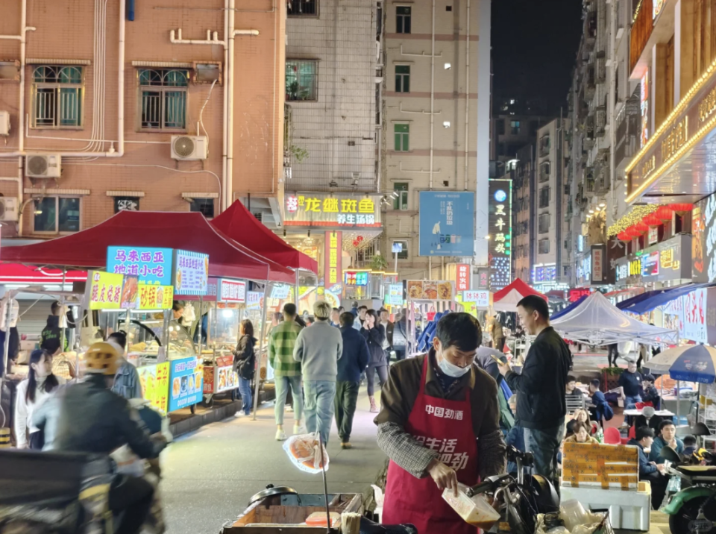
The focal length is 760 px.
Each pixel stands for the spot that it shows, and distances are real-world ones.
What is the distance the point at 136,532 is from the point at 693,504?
5225 mm

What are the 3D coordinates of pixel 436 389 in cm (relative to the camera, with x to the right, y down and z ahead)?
(39, 61, 377)

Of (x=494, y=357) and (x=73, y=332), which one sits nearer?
(x=494, y=357)

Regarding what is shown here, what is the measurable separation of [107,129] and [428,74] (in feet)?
99.4

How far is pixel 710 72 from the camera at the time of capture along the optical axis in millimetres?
9336

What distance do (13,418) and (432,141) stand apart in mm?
38752

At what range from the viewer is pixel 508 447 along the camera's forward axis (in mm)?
4375

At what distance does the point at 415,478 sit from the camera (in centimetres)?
384

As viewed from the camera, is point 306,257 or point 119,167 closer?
point 306,257

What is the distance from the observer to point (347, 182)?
26250 millimetres

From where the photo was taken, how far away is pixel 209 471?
9.11 m

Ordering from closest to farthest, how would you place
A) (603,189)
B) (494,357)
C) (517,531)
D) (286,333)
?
1. (517,531)
2. (494,357)
3. (286,333)
4. (603,189)

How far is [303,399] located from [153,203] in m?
8.24

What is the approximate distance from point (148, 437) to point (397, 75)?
4458cm

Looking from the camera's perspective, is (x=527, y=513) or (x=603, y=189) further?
(x=603, y=189)

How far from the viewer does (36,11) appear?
1900 centimetres

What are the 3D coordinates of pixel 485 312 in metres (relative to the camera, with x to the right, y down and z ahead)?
(5.81, 2.06, 34.81)

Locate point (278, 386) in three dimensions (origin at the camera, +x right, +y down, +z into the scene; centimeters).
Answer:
(-118, 177, 1128)

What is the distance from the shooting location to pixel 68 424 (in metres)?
4.14

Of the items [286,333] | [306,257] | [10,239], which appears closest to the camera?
[286,333]

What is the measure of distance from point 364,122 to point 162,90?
9.15 metres

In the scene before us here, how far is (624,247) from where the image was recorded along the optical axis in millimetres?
41531

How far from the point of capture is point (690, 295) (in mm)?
16578
